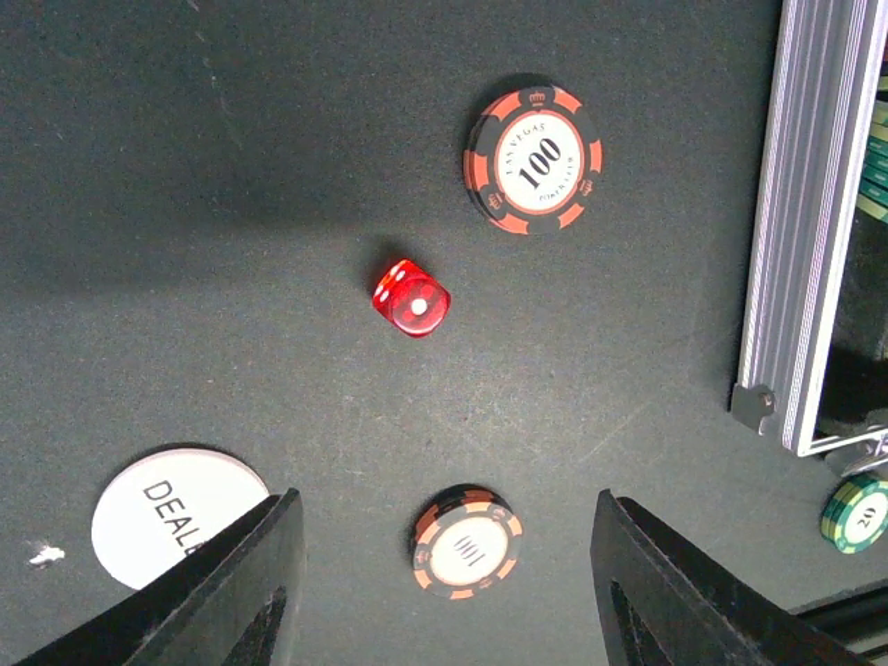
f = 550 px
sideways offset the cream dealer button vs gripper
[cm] left: 7.6 centimeters
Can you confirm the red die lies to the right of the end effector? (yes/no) no
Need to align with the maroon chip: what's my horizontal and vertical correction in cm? right: 0.6 centimeters / down: 7.1 centimeters
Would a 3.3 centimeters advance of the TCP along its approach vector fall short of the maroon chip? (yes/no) yes
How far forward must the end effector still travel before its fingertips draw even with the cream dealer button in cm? 4.3 centimeters
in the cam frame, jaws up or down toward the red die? up
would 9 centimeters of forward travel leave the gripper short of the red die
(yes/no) no
